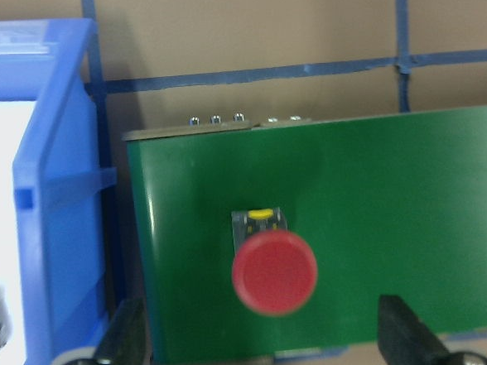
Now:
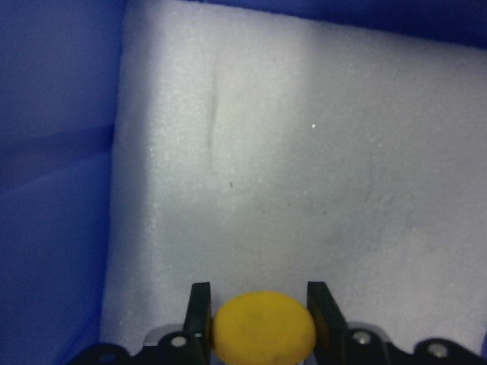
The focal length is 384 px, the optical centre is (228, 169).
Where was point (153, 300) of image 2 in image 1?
out of view
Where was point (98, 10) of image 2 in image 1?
out of view
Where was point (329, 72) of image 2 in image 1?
out of view
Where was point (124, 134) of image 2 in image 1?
out of view
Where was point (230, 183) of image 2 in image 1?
out of view
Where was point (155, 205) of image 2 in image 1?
out of view
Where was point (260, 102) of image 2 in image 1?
out of view
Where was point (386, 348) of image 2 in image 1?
on the gripper
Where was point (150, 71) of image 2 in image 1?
out of view
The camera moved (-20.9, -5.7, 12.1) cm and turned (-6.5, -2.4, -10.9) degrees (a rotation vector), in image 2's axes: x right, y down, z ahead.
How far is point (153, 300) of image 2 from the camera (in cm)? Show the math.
In image 1: out of view, so can't triangulate
Depth ~ 16.7 cm
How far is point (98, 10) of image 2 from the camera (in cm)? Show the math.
In image 1: out of view, so can't triangulate
Depth ~ 12.8 cm
